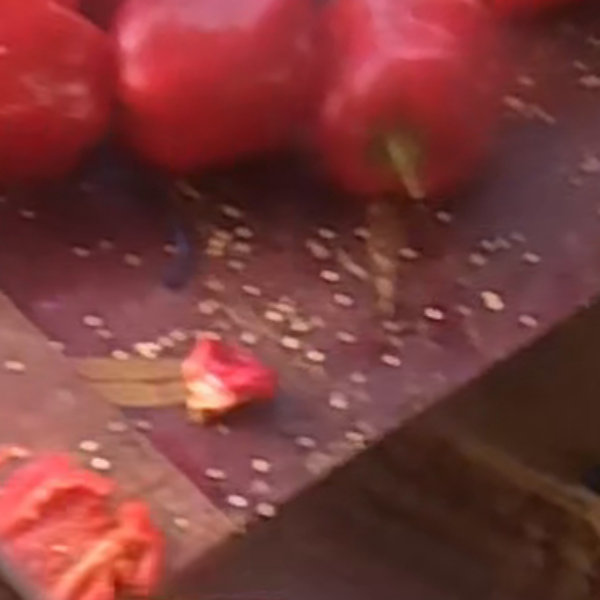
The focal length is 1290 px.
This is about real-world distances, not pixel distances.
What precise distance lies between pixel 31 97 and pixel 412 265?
0.179 m

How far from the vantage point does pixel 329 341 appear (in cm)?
54.4

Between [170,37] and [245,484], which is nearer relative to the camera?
[245,484]

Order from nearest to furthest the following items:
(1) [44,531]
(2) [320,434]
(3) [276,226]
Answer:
(1) [44,531] < (2) [320,434] < (3) [276,226]

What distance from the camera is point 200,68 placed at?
54.9cm

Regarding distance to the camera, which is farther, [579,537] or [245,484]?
[579,537]

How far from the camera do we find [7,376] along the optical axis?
1.641ft

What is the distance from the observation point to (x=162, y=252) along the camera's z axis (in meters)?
0.564

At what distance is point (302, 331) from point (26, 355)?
116 millimetres

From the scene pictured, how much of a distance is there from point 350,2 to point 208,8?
72 mm

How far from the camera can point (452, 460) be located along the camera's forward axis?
2.007 feet

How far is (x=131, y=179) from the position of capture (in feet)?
1.956

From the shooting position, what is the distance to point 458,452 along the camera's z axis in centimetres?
60.8

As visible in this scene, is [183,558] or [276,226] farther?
[276,226]

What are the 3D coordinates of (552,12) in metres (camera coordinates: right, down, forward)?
(0.128, -0.146, 0.670)

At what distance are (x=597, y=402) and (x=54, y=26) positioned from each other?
1.951 feet

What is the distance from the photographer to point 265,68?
0.556 m

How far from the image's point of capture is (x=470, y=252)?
1.900 feet

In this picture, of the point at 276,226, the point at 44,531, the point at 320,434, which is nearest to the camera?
the point at 44,531

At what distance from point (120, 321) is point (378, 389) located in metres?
0.111

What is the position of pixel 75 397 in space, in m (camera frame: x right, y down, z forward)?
(-0.088, 0.038, 0.497)

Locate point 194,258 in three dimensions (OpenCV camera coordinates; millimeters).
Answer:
(-46, -18, 564)

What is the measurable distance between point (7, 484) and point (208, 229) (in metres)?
0.167
